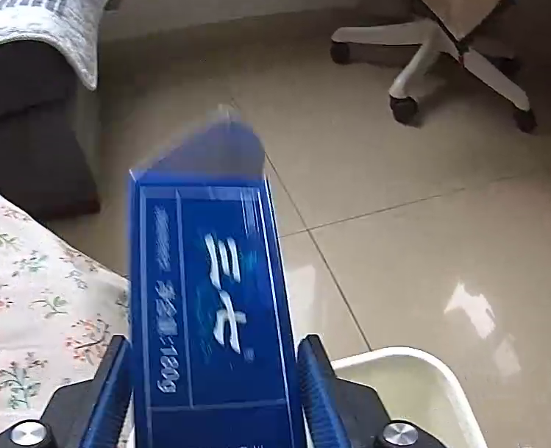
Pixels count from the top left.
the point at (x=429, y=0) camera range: 0.694m
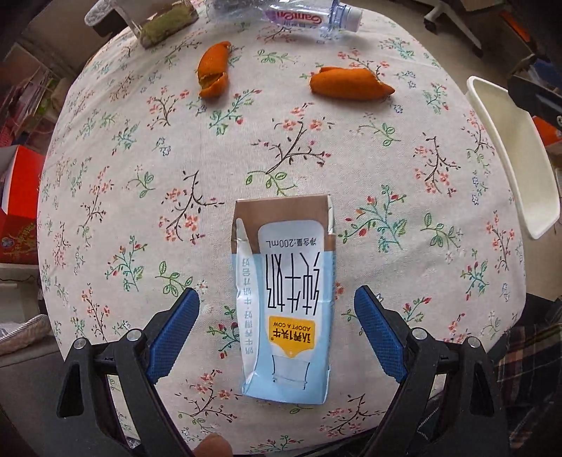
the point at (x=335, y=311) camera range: 0.130m
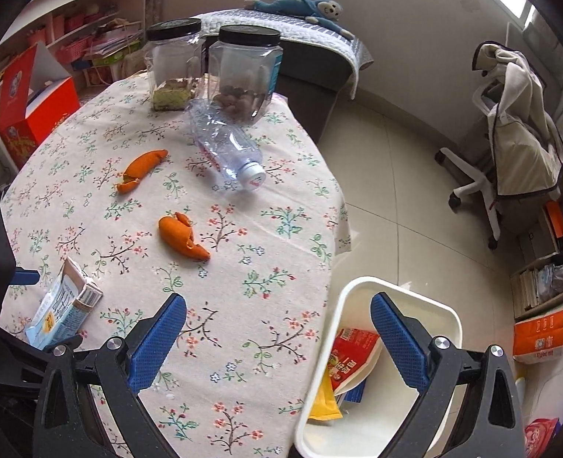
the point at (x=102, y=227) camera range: 0.212m
